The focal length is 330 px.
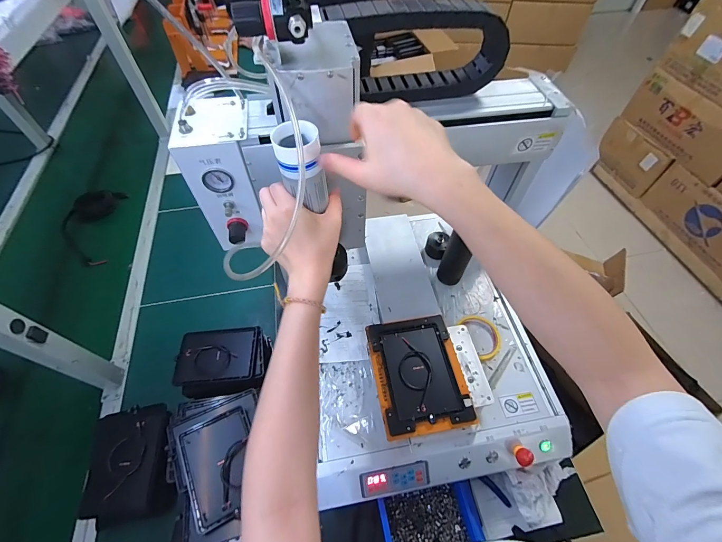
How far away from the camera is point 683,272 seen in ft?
6.891

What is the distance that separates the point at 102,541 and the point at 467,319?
2.733 feet

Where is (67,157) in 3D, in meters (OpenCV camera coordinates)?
(-1.226, -0.473, 1.359)

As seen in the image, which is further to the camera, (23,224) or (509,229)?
(23,224)

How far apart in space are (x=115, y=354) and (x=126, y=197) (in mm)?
629

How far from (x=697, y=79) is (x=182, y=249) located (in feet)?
9.269

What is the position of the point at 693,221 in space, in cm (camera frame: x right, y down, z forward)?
(203.5, -30.2, 199.0)

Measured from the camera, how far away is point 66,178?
1.299m

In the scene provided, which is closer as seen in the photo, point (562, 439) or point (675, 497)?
point (675, 497)

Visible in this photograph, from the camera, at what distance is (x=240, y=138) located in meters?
0.459

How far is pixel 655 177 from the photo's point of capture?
85.25 inches

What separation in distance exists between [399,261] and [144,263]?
0.804 metres

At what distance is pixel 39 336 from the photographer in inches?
22.73

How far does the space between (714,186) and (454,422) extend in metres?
2.408

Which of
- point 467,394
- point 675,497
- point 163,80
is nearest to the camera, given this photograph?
point 675,497

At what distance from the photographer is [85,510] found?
23.59 inches

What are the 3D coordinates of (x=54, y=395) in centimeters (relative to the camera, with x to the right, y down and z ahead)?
(-79.1, 32.1, 83.9)

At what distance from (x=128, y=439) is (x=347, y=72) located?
0.754 meters

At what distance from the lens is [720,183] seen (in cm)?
183.4

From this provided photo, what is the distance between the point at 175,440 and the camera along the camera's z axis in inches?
24.27

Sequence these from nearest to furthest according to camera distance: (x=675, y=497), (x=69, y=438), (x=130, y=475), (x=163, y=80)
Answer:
(x=675, y=497), (x=130, y=475), (x=69, y=438), (x=163, y=80)

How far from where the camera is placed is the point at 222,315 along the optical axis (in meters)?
0.958

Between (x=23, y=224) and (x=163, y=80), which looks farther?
(x=163, y=80)
